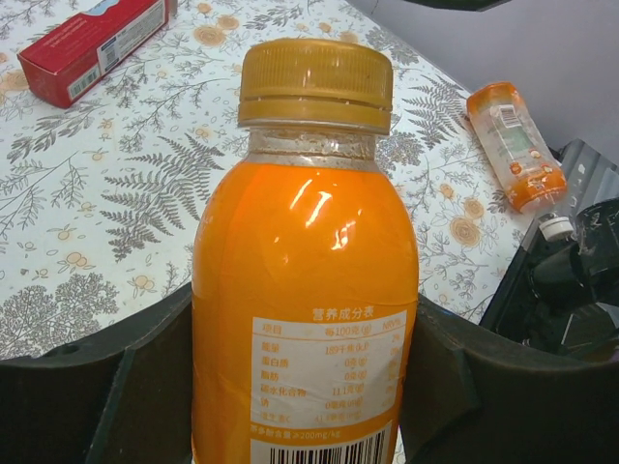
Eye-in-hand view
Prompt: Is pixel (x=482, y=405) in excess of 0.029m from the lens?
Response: yes

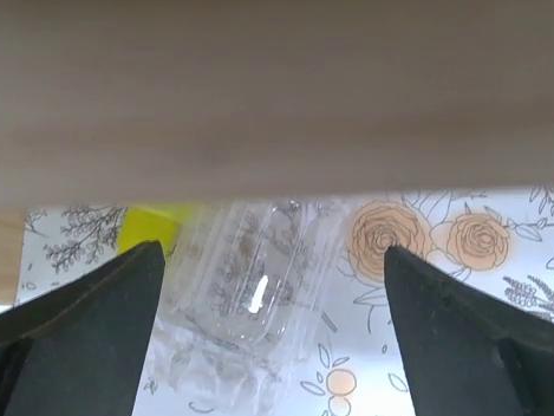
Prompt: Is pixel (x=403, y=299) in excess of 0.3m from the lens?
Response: no

